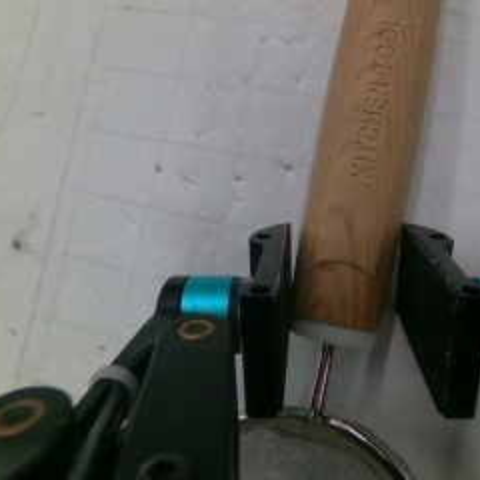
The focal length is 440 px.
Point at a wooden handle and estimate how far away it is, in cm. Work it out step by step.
Pixel: (373, 115)
Opposite edges: (316, 150), (411, 168)
Span in the image = √((411 - 316)² + (168 - 150)²) = 97 px
Actual span ≈ 2.0 cm
Distance = focal length · actual span / span in the image = 440 · 2.0 / 97 = 9.1 cm
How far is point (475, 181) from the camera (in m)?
0.110
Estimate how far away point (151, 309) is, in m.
0.125
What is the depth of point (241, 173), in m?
0.123
